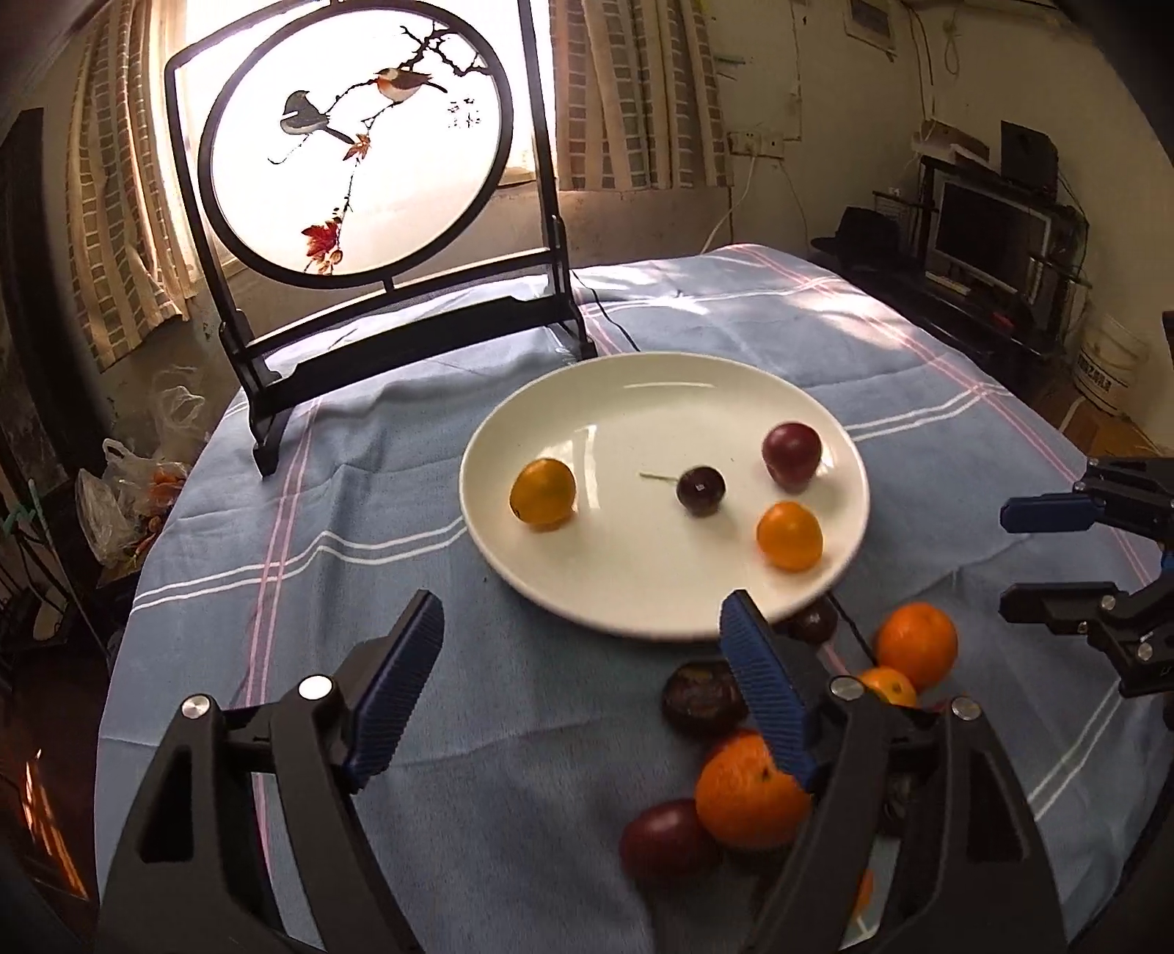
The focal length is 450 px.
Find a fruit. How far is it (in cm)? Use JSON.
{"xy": [915, 641], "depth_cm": 15.6}
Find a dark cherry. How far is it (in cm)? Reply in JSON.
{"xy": [698, 488], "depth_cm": 25.4}
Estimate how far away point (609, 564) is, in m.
0.245
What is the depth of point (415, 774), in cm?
16.5
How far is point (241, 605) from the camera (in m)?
0.240
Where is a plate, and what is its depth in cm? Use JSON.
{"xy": [637, 568], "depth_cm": 24.1}
